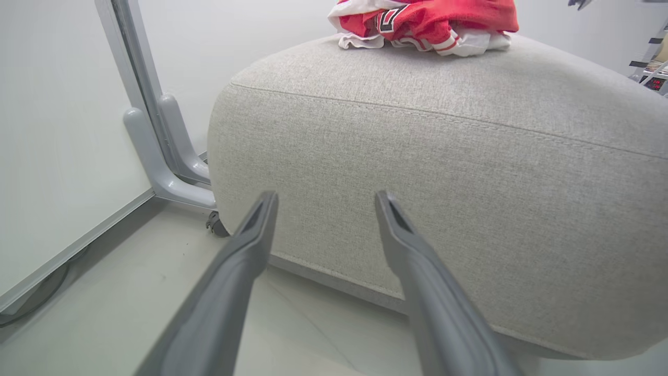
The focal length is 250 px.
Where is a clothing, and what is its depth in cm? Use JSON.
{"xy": [433, 18], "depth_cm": 24.9}
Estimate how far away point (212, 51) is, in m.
0.589
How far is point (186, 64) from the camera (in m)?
0.532
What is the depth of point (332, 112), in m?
0.240
